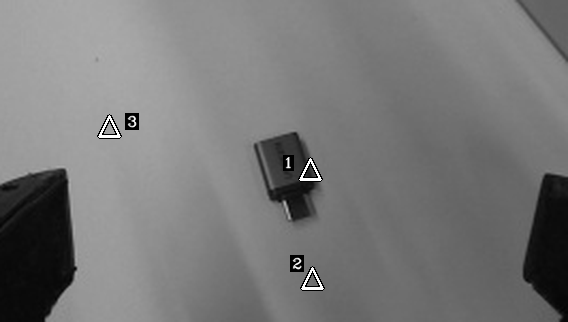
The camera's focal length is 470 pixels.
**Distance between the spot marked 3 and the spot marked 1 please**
7cm

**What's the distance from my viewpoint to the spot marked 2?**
14cm

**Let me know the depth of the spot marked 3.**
15cm

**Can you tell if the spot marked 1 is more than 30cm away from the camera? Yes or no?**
no

